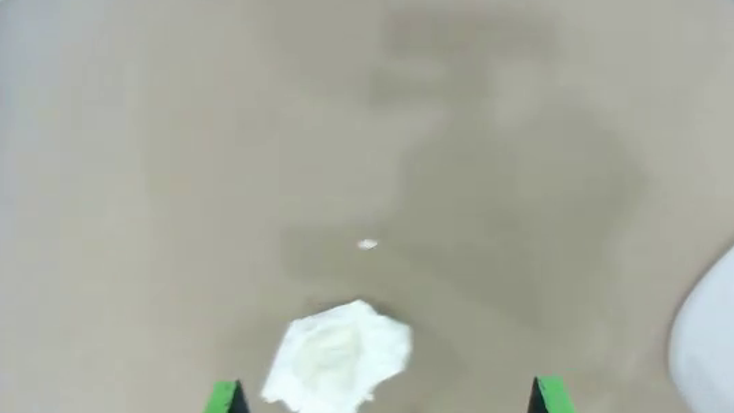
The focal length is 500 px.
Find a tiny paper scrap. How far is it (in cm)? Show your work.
Position in the image: (336, 353)
Edges: (285, 338), (369, 399)
Size in pixels = sqrt((369 - 285)**2 + (399 - 338)**2) = 104 px
Physical size ~ 5.8 cm
Depth = focal length * physical size / size in pixels = 500 * 5.8 / 104 = 27.9 cm
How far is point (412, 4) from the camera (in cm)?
21.2
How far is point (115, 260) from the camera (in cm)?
25.9
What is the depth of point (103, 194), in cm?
24.6
